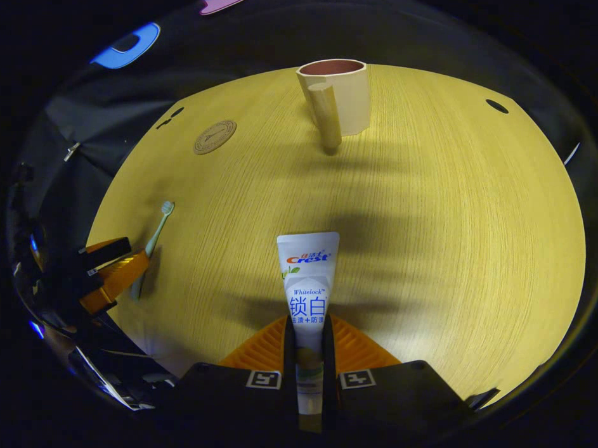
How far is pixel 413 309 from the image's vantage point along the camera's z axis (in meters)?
0.14

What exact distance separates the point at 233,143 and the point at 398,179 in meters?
0.25

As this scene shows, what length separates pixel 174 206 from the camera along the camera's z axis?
0.903ft

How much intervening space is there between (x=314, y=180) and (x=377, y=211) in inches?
3.08

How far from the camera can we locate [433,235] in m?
0.16

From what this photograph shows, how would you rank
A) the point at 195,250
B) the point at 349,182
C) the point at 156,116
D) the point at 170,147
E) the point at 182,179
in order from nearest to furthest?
the point at 349,182, the point at 195,250, the point at 182,179, the point at 170,147, the point at 156,116

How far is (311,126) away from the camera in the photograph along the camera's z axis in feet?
0.85

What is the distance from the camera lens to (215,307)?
0.19 meters

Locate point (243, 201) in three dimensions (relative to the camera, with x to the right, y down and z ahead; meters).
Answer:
(-0.066, -0.030, 0.235)

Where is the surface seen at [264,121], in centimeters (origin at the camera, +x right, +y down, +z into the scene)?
(-5.9, -19.3, 29.7)

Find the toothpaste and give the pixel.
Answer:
(308, 273)

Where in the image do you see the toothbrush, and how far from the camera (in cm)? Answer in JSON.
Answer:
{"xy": [156, 235], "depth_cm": 26.0}

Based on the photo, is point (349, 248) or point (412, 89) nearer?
point (349, 248)

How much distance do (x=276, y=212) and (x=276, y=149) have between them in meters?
0.11

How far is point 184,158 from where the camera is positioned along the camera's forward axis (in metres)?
0.33

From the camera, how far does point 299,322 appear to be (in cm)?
12.0

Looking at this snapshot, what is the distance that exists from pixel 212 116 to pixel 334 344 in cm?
49.7

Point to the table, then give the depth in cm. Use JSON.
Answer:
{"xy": [458, 235], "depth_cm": 15.0}

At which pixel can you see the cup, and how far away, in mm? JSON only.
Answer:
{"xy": [344, 95], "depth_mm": 176}

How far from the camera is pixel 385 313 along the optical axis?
0.15 meters

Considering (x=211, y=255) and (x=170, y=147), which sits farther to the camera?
(x=170, y=147)

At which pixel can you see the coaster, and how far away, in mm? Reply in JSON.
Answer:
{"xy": [215, 137], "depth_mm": 321}
